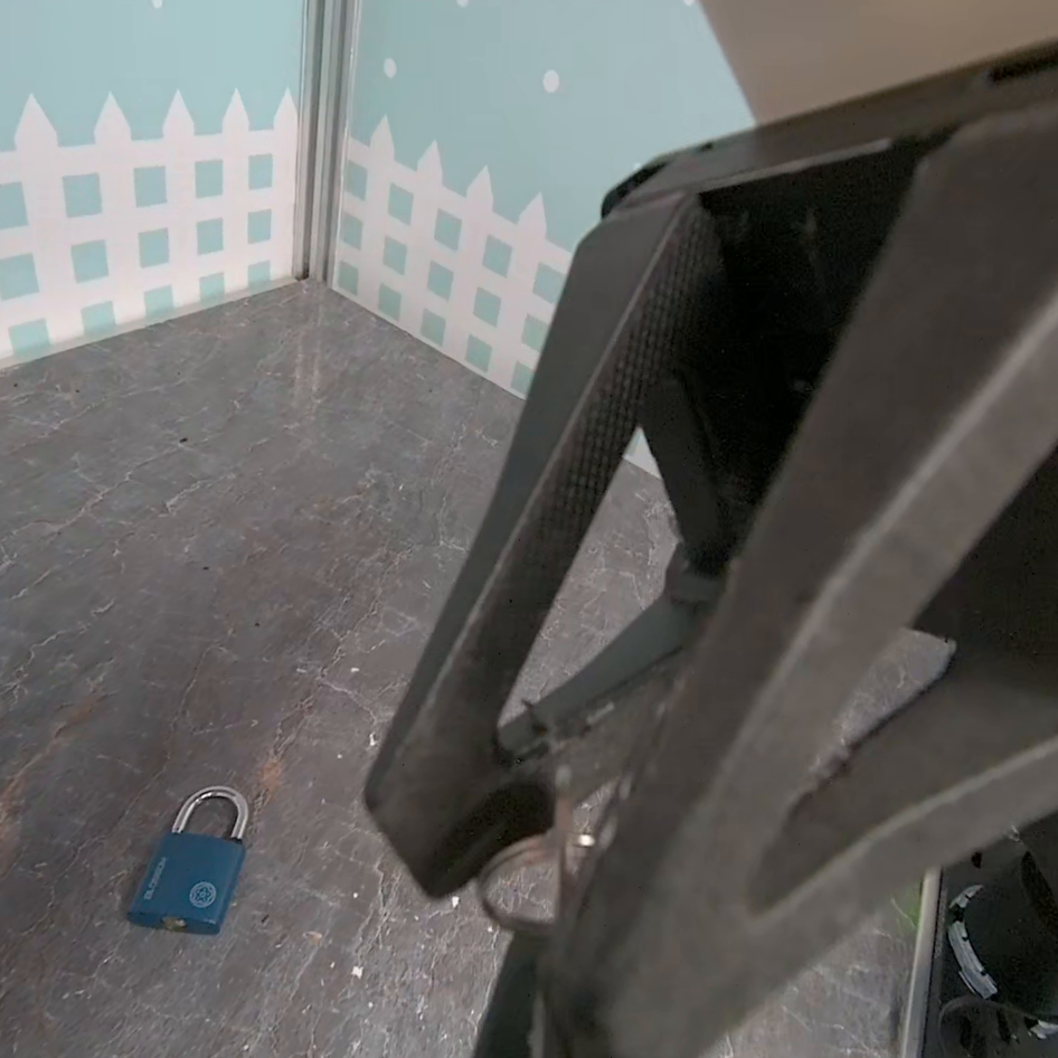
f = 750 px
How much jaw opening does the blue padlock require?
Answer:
Something like 3.9cm.
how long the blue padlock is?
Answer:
Around 6.7cm, longest side.
